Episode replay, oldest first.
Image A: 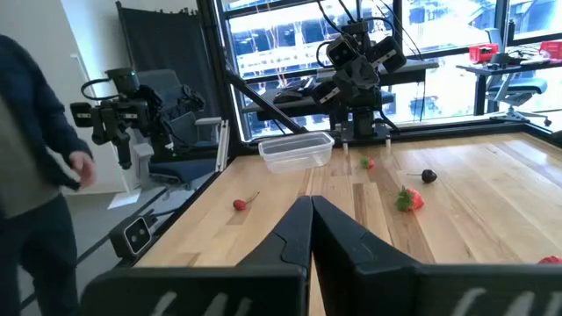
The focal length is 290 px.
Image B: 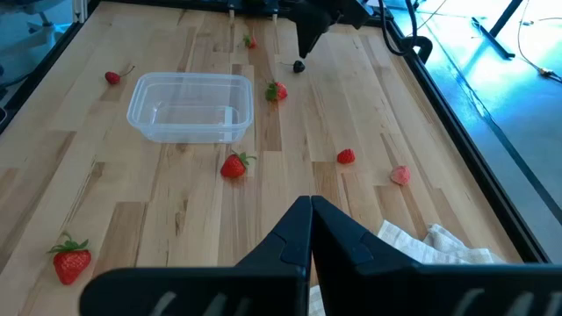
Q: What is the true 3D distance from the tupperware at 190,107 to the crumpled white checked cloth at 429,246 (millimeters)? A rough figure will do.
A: 423 mm
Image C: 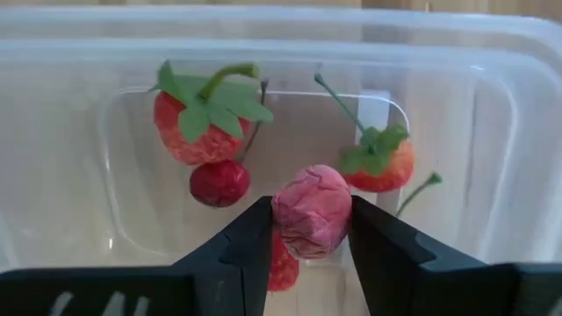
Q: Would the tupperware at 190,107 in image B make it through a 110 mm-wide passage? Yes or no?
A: No
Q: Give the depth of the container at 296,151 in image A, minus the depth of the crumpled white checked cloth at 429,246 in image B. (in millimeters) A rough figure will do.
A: 254 mm
